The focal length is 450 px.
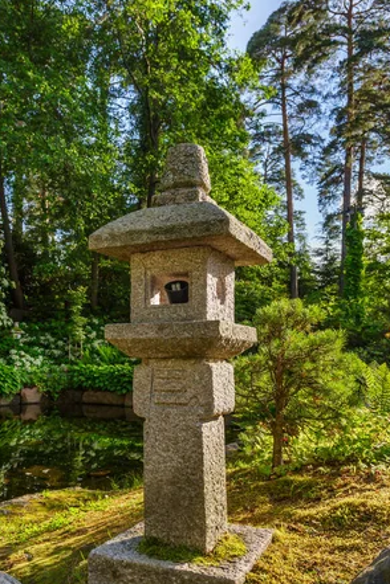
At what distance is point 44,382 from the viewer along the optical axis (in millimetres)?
12277

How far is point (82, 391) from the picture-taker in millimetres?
12274

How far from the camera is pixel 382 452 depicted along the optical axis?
4.10 m

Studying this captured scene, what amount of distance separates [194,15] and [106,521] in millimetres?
11611

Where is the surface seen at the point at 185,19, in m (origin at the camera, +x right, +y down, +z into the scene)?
(-0.25, -6.10, 10.75)

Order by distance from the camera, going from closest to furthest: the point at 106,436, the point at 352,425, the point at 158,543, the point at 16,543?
the point at 158,543 < the point at 16,543 < the point at 352,425 < the point at 106,436

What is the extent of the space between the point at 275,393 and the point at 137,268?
2.12m

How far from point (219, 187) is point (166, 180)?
865cm

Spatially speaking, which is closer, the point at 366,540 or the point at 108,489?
the point at 366,540

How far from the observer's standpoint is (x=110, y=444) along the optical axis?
816cm

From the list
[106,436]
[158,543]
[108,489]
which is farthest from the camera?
[106,436]

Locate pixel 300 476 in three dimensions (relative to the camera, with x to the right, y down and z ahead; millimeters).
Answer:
(967, 1694, 4069)

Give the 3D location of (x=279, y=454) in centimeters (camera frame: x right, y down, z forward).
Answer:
(81, 157, 428)

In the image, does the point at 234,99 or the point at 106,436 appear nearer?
the point at 106,436

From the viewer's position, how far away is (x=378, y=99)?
715 inches

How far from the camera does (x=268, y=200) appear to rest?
479 inches

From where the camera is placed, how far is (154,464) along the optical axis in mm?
2579

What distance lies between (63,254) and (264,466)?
552 inches

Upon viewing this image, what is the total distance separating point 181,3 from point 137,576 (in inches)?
495

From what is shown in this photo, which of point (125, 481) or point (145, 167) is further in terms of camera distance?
point (145, 167)

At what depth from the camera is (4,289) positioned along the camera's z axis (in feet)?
51.0

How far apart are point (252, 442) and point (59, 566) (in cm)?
251

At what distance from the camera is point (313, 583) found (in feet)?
7.83
